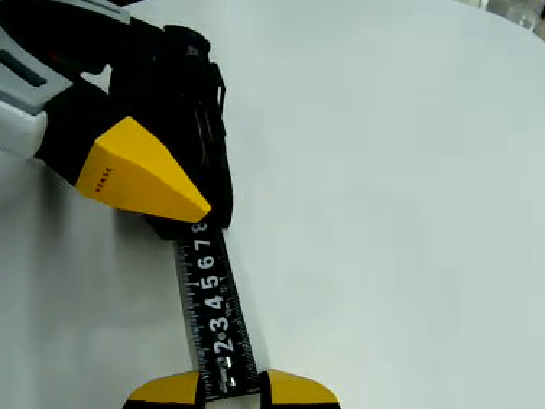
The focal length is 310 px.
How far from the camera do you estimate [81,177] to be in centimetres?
9.8

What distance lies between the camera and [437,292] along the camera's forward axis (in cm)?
14.9

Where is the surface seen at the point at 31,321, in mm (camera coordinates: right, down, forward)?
(-136, 66, 124)

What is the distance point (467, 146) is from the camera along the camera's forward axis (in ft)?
0.692

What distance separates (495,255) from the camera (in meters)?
0.162

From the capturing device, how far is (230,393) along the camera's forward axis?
10.1 cm

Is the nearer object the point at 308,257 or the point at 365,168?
the point at 308,257

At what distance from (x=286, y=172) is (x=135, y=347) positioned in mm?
129

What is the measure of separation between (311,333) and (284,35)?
0.891ft

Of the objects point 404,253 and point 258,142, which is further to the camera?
point 258,142

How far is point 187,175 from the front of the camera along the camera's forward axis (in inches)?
4.82

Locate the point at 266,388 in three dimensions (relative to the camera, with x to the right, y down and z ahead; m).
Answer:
(0.000, 0.061, 0.090)

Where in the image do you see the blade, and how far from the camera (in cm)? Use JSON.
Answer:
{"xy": [214, 299], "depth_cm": 12.0}

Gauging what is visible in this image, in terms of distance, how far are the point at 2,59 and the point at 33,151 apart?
46 millimetres

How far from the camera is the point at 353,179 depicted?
0.184m

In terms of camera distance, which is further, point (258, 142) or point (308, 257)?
point (258, 142)

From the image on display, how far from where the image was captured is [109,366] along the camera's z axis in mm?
119

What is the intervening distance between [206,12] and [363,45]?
0.621 feet
